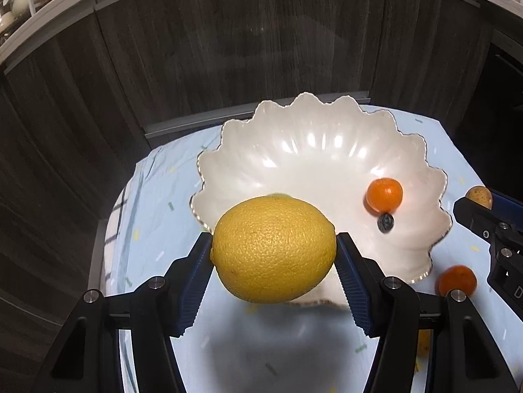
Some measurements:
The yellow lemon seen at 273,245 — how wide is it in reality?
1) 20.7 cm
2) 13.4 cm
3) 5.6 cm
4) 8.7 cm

3

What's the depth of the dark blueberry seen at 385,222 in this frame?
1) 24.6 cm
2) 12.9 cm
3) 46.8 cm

1

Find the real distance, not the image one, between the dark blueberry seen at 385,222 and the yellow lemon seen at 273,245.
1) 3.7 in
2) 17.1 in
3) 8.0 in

3

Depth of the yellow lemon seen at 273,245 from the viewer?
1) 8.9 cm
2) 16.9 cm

1

